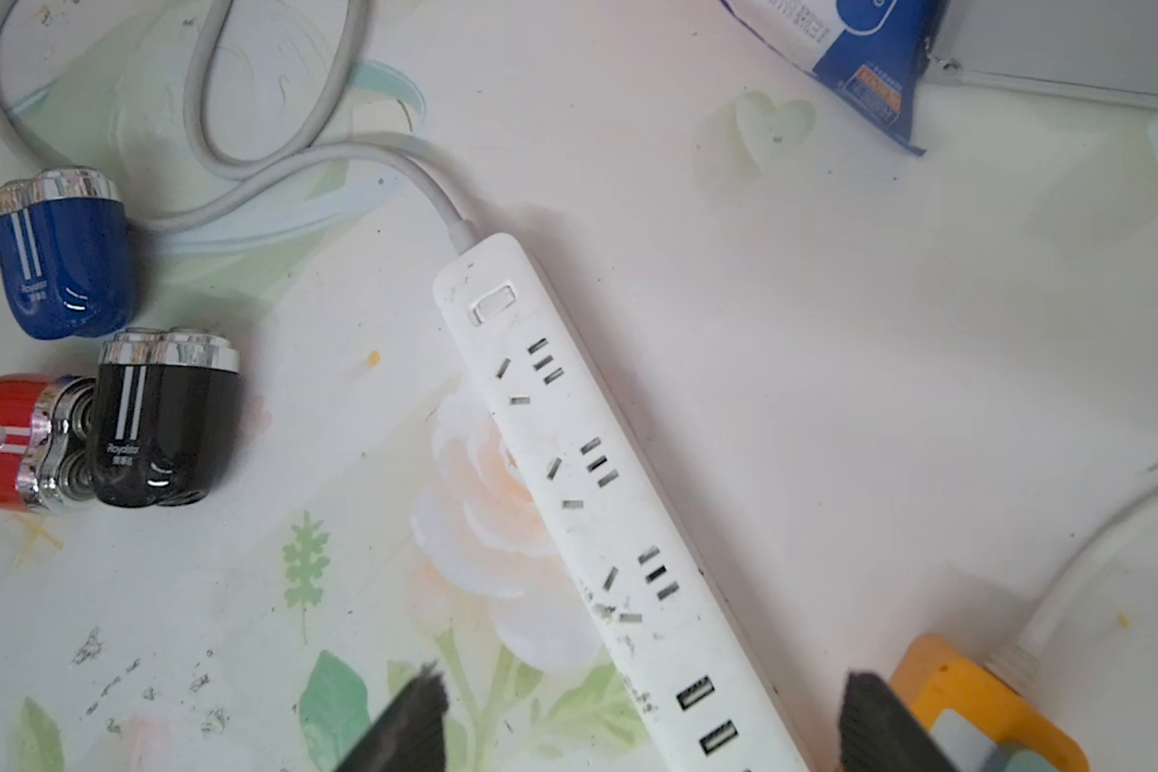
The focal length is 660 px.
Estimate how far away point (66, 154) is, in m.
0.348
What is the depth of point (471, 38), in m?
0.317
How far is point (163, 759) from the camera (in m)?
0.271
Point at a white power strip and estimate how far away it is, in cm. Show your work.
Position in the image: (714, 723)
Edges: (576, 580), (678, 529)
Apparent size = √((678 - 576)² + (580 - 529)²) = 114 px
Actual size ≈ 4.0 cm
Distance from the camera = focal length × actual size / apparent size = 660 × 4.0 / 114 = 23.2 cm
